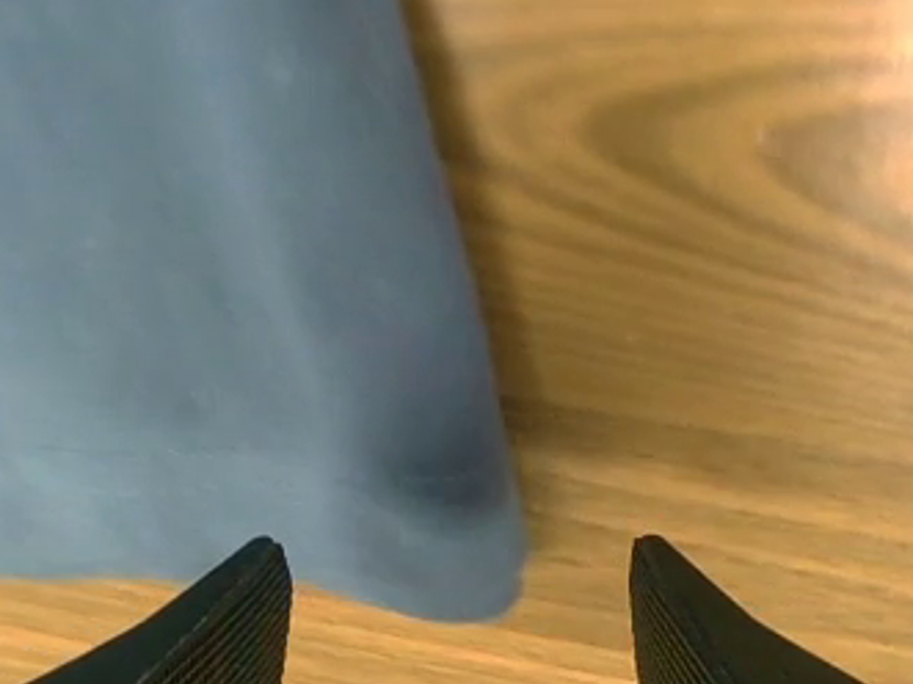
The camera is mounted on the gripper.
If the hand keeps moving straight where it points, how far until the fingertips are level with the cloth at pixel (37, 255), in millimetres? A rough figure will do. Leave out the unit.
38
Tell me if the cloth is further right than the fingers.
Nope
